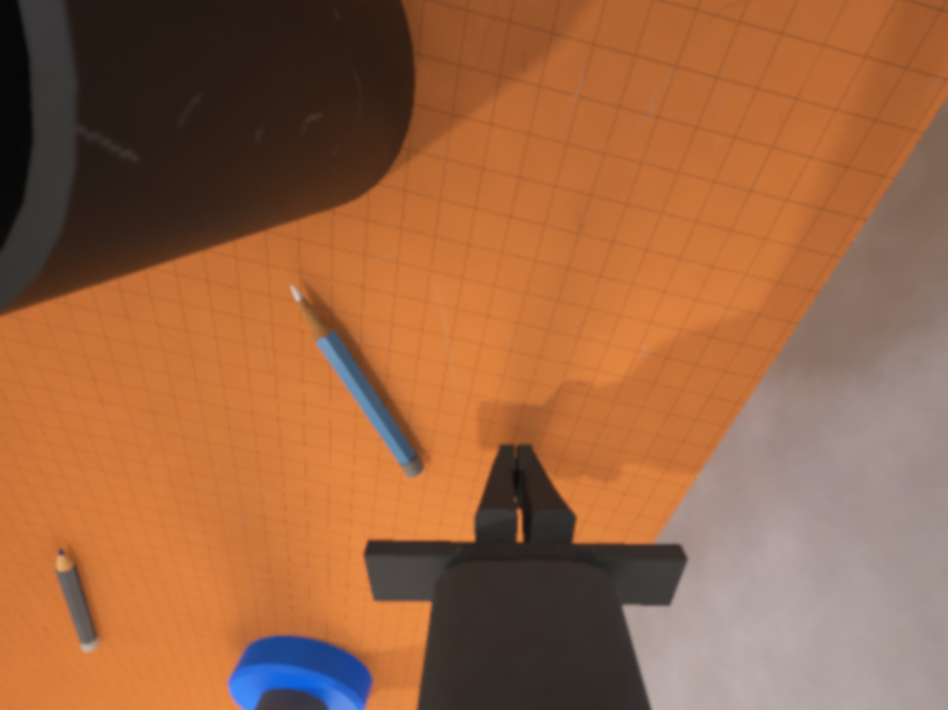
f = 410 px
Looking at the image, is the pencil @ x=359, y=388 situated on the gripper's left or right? left
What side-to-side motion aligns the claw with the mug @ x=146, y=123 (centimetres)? left by 4.0 centimetres
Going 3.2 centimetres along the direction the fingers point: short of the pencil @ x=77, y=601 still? no
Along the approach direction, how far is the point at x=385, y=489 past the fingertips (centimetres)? roughly 1.0 centimetres
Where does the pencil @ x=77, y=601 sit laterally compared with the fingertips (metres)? left by 0.258 metres
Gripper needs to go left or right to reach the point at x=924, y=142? right
